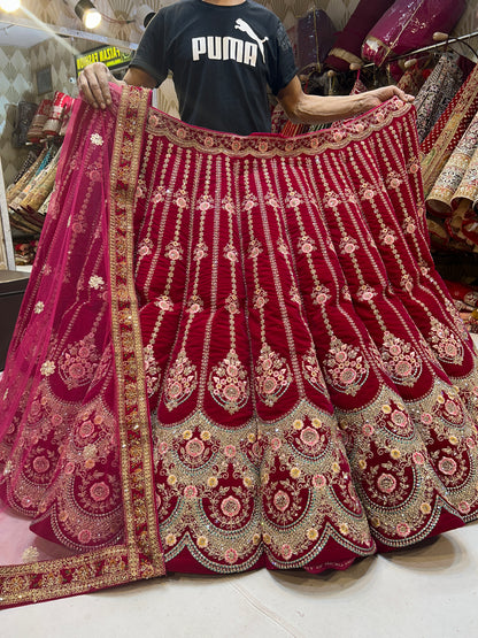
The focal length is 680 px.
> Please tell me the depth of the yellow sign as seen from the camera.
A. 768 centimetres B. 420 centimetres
B
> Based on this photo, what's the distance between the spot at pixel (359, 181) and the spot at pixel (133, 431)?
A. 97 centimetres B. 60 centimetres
A
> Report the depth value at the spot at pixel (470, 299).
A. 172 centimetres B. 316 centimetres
B
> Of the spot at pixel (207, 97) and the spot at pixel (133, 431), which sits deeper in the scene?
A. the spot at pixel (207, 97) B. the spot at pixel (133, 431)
A
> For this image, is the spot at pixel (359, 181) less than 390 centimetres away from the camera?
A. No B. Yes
B
